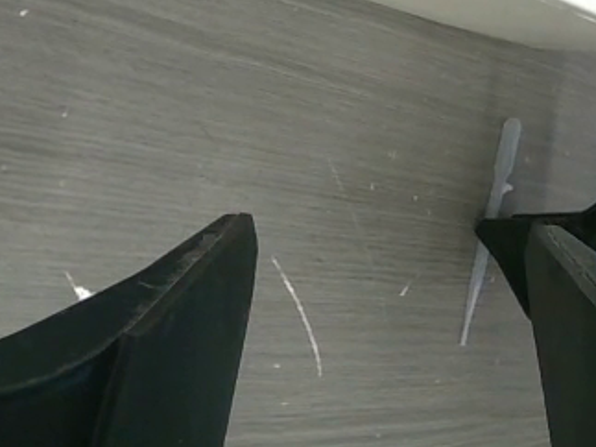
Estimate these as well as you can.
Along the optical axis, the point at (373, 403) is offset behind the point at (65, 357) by 37.0 cm.
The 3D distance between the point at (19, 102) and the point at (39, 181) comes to 3.5 cm.
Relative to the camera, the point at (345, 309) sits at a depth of 42.9 cm.
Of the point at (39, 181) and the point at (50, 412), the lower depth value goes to the point at (50, 412).
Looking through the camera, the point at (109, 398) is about 7.9 cm away.
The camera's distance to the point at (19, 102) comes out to 31.9 cm.
